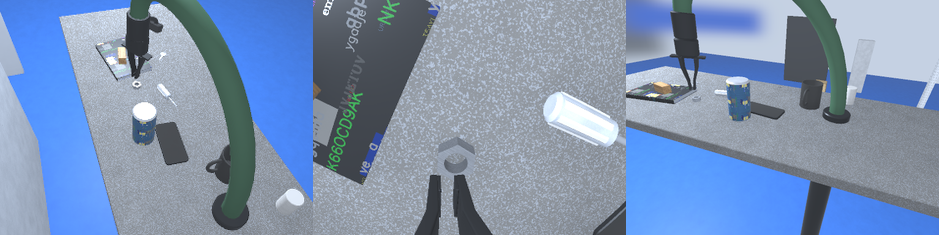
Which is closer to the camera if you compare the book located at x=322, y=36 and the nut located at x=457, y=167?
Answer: The book.
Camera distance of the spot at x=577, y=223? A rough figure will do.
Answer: ~23 cm.
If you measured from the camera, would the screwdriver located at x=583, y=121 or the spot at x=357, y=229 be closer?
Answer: The screwdriver located at x=583, y=121.
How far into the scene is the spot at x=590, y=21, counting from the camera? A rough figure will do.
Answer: ~17 cm.
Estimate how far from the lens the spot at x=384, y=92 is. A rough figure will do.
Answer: ~16 cm.
